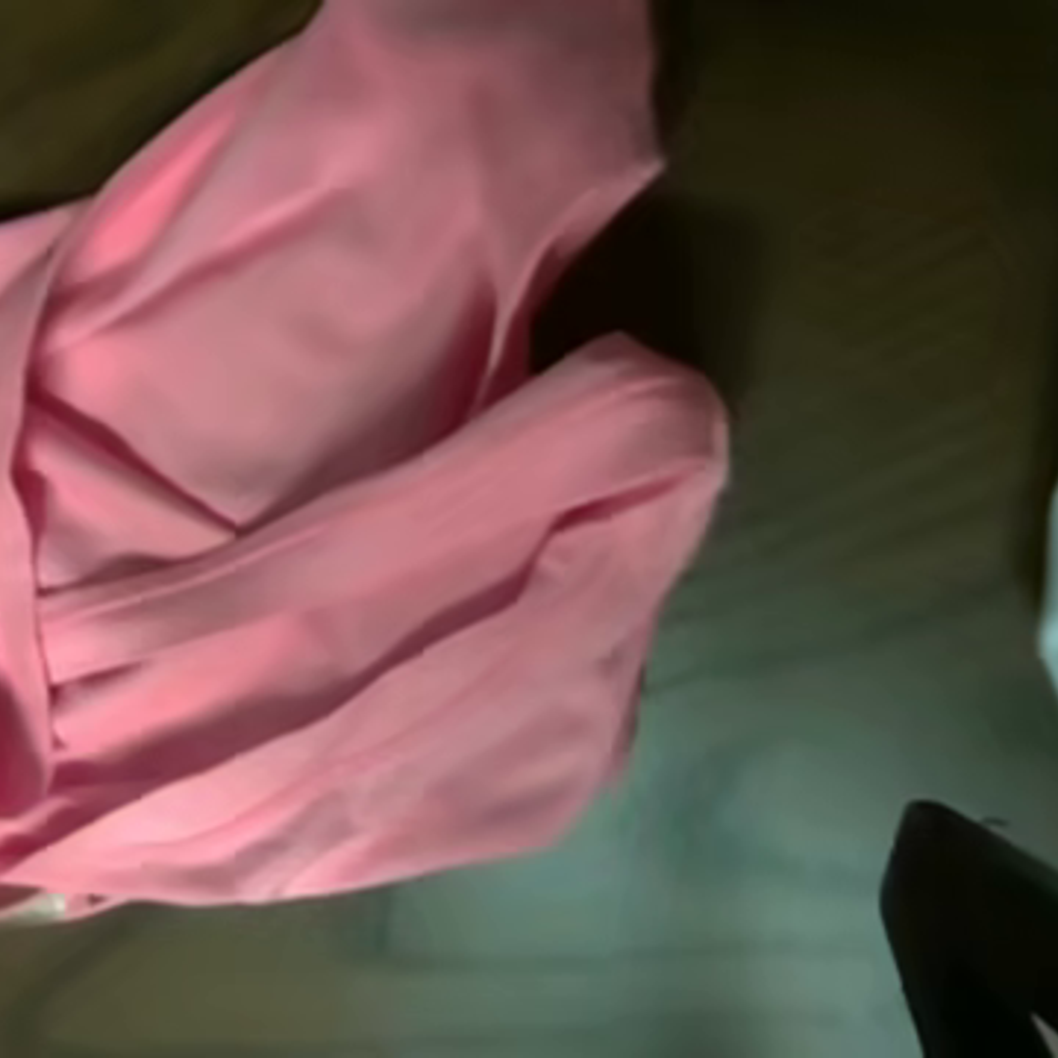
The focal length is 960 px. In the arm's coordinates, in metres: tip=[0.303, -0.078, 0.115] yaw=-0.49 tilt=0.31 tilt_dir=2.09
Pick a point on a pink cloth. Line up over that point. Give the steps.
Pink cloth: at (113, 530)
Where the gripper would land: (541, 592)
Error right in the image ~ -0.110 m
Error up in the image ~ -0.006 m, ignoring height (the point only appears above the landing spot because of the viewpoint)
Image right, in the arm's axes = (cos(yaw), sin(yaw)) = (cos(-0.49), sin(-0.49)) = (0.882, -0.471)
Image up, in the arm's axes = (-sin(yaw), cos(yaw)) = (0.471, 0.882)
Move = error right * image right + error up * image up = -0.110 * (0.882, -0.471) + (-0.006) * (0.471, 0.882) = (-0.100, 0.047) m
New position = tip + move = (0.303, -0.078) + (-0.100, 0.047) = (0.203, -0.031) m
Distance to move = sqrt((-0.100)**2 + 0.047**2) = 0.110 m
Lined up already (within 0.02 m)? 0.110 >= 0.02, so no
